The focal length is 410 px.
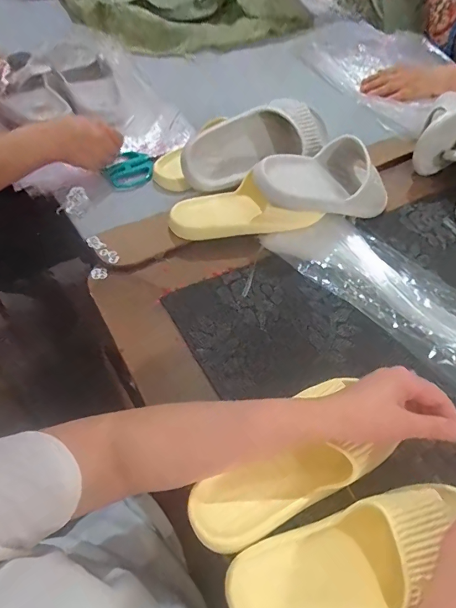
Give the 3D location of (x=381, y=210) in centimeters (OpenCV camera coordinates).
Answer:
(24.8, -14.9, 67.7)

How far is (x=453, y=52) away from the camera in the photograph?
40.32 inches

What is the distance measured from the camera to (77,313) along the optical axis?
4.279ft

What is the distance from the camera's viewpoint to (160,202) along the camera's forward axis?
2.166 ft

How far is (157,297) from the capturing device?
0.552m

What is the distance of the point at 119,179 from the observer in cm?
67.3

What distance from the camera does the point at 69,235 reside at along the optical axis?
917 millimetres

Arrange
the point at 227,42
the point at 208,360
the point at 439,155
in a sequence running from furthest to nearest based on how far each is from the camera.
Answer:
1. the point at 227,42
2. the point at 439,155
3. the point at 208,360

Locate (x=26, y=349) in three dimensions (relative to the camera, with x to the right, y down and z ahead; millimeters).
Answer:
(-632, 143, 1265)

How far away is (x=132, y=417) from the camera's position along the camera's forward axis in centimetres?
38.9

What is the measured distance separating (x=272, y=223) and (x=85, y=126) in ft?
0.974

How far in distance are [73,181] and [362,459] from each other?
1.866 ft

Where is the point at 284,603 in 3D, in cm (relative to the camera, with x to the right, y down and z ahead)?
(4.9, 25.9, 33.4)

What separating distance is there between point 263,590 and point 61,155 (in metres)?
0.599

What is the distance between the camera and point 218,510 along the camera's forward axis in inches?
15.02

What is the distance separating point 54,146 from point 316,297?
0.423 meters

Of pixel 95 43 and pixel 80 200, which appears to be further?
pixel 95 43

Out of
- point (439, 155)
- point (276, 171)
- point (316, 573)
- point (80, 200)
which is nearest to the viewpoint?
point (316, 573)

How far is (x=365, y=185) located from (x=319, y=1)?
3.047 feet

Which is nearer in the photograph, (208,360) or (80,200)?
(208,360)

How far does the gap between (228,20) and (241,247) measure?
0.735m

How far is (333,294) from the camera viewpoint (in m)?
0.570

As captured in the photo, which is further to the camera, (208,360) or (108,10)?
(108,10)
